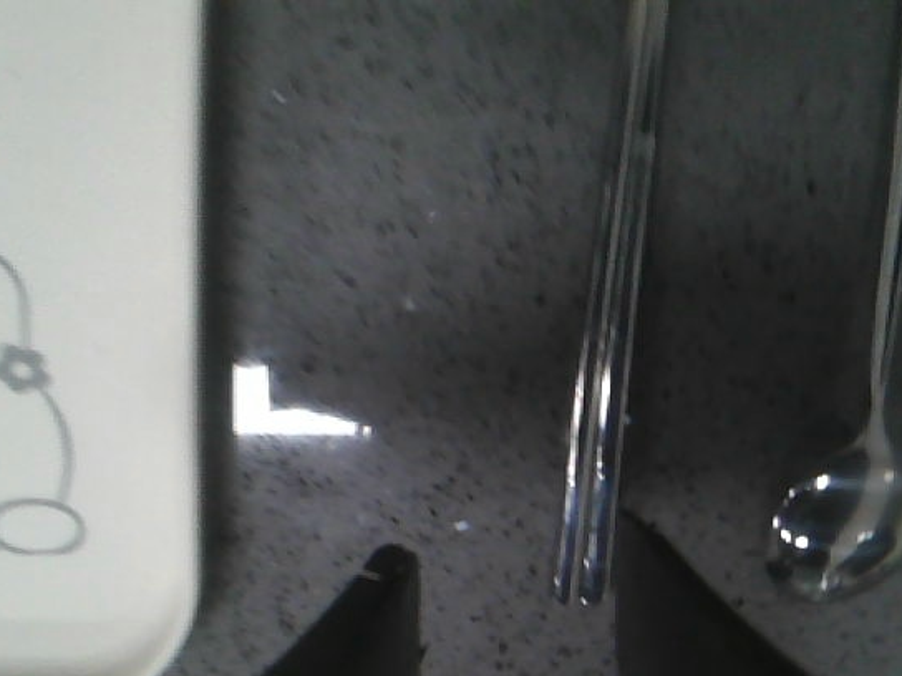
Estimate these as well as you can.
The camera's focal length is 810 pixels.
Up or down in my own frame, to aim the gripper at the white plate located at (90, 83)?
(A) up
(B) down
A
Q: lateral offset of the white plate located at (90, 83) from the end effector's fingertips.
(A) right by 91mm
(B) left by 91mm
B
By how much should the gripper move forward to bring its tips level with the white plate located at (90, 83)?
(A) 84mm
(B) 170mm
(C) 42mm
A
